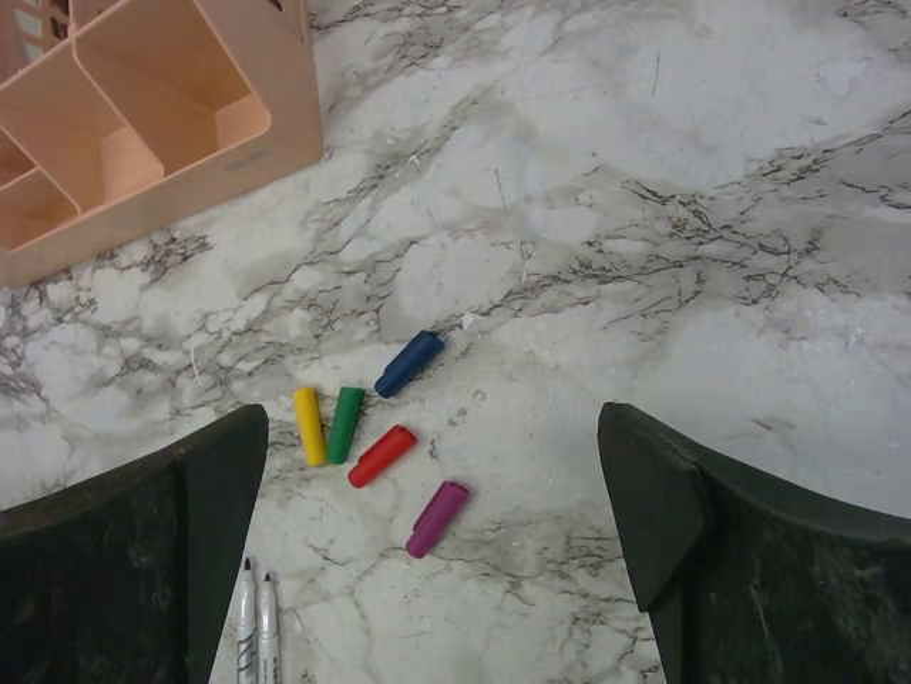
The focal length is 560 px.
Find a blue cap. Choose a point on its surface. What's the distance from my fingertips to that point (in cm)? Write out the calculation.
Where the fingertips would meet: at (432, 413), depth ≈ 14.9 cm
Blue cap: at (424, 345), depth ≈ 26.9 cm
Forward = object depth − fingertip depth = 26.9 − 14.9 = 12.0 cm
Right of the fingertips ≈ -0.9 cm
Down from the fingertips ≈ -1.8 cm
Straight-line distance = √(forward² + right² + down²) = √(12.0² + (-0.9)² + (-1.8)²) = 12.2 cm
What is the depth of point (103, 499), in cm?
8.3
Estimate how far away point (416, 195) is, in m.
0.289
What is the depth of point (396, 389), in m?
0.280
